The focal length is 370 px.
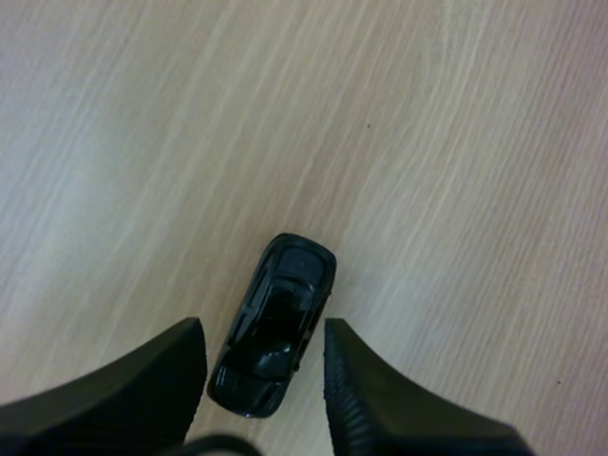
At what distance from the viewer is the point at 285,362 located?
128mm

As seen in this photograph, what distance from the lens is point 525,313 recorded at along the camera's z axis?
0.530 ft

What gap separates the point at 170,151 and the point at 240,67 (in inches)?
1.69

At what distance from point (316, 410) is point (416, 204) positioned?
94 mm

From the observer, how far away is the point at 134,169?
139 millimetres

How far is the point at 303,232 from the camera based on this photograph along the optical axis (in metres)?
0.15

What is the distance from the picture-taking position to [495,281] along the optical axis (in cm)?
15.9

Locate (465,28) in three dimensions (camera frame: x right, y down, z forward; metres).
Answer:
(0.068, -0.088, 0.157)

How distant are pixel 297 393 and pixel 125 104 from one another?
131 mm

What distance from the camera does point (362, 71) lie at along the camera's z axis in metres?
0.15

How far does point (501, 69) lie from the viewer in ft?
0.52

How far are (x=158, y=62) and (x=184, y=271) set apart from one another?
0.266 feet

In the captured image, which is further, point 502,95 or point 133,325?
point 502,95

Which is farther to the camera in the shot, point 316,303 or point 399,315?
point 399,315

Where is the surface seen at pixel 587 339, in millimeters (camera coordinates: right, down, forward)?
(128, 49, 166)

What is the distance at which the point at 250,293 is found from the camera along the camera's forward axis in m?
0.13

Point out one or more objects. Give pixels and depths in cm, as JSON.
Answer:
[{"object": "black toy car", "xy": [276, 318], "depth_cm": 12.6}]
